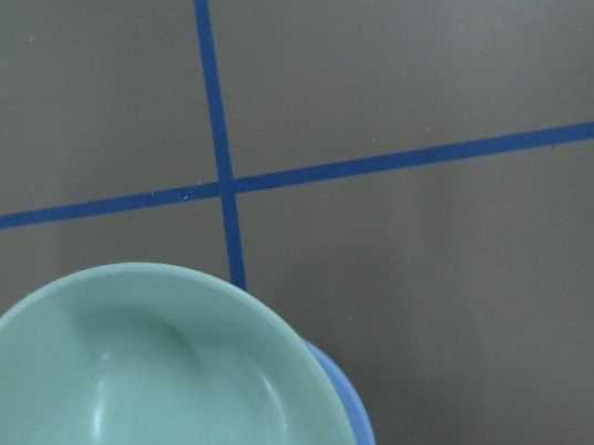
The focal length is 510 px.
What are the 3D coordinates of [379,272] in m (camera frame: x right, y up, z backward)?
(0.050, -0.030, -0.311)

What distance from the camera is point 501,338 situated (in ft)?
0.966

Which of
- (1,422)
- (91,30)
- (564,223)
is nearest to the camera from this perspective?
(1,422)

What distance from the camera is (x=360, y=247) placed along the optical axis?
31.4 centimetres

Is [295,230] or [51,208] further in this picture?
[51,208]

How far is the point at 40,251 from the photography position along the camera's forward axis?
362 millimetres

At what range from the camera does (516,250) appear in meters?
0.295

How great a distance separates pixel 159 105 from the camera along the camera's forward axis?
34.7 cm

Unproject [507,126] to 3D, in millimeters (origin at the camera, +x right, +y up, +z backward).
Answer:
(125, 57, -299)

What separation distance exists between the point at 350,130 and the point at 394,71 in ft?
0.148

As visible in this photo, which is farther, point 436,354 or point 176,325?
point 436,354

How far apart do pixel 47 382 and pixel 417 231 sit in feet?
0.678

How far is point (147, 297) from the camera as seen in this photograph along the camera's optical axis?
197mm

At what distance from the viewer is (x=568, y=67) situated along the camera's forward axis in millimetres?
294

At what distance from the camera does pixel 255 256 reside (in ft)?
1.076

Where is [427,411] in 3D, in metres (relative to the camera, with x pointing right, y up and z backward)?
(0.076, -0.110, -0.301)

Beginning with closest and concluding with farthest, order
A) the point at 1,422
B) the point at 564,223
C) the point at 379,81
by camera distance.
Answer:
1. the point at 1,422
2. the point at 564,223
3. the point at 379,81

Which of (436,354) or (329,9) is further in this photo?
(329,9)

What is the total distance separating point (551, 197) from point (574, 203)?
13 millimetres

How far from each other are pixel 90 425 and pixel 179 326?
0.178ft

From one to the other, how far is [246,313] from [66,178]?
229mm

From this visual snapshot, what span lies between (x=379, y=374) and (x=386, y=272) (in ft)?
0.200

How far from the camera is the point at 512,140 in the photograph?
0.979ft
